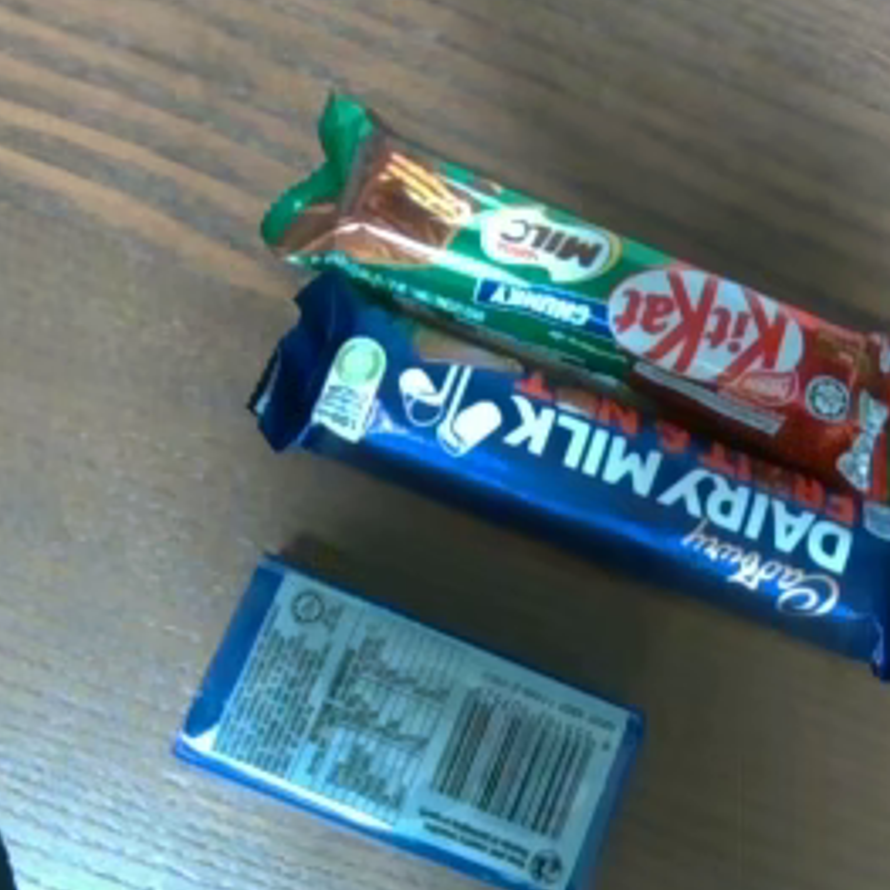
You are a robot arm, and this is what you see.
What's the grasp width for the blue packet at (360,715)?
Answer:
3.6 cm
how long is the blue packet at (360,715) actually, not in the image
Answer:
I'd say 7.6 cm.
